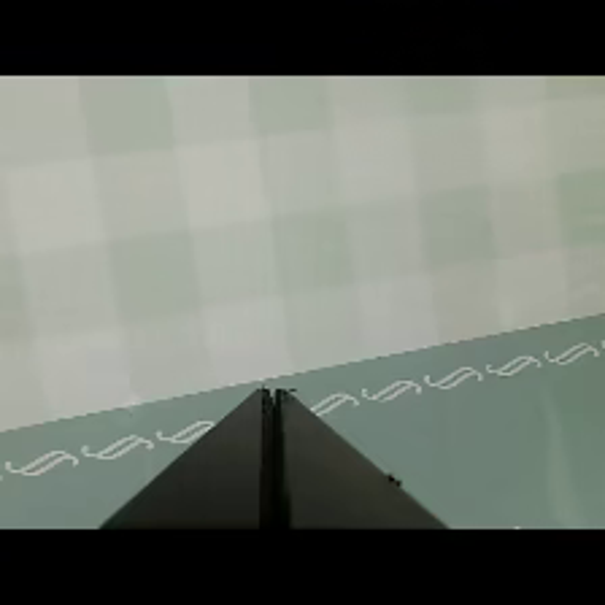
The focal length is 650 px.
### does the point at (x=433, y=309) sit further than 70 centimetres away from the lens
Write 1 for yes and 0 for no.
0

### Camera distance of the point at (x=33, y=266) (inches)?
12 inches

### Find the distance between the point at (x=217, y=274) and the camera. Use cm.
31 centimetres

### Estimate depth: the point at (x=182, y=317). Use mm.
308 millimetres

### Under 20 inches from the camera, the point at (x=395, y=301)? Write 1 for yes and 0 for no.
1

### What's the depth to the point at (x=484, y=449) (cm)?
35 centimetres

